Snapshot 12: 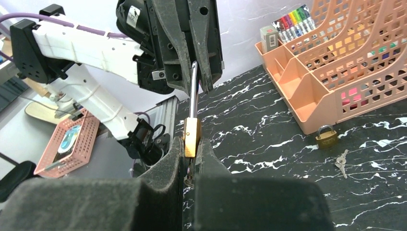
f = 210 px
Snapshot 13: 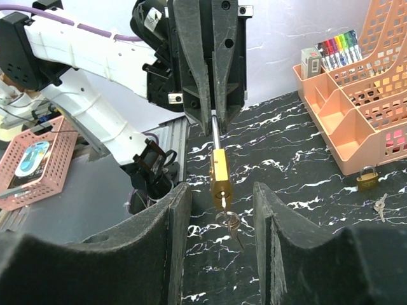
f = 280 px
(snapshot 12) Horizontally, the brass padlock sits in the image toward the right.
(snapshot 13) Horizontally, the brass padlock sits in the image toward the right.
